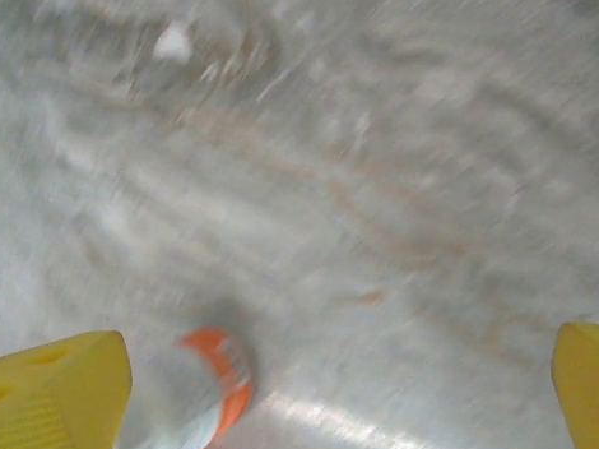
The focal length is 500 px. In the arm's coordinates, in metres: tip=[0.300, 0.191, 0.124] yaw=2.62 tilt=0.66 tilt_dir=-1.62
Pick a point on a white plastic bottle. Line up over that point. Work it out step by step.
White plastic bottle: pixel (190, 392)
Where the gripper would land: (432, 286)
Offset right in the picture ≈ -0.081 m
Offset up in the picture ≈ -0.034 m
Picture right, in the arm's axes = (cos(yaw), sin(yaw)) = (cos(2.62), sin(2.62)) = (-0.867, 0.498)
Picture up, in the arm's axes = (-sin(yaw), cos(yaw)) = (-0.498, -0.867)
Move = offset right · picture right + offset up · picture up = -0.081 · (-0.867, 0.498) + (-0.034) · (-0.498, -0.867) = (0.087, -0.011) m
Goal = tip + move = (0.300, 0.191) + (0.087, -0.011) = (0.387, 0.180) m
Distance to move = √(0.087² + (-0.011)²) = 0.088 m
Lined up already (within 0.02 m)? 0.088 ≥ 0.02, so no
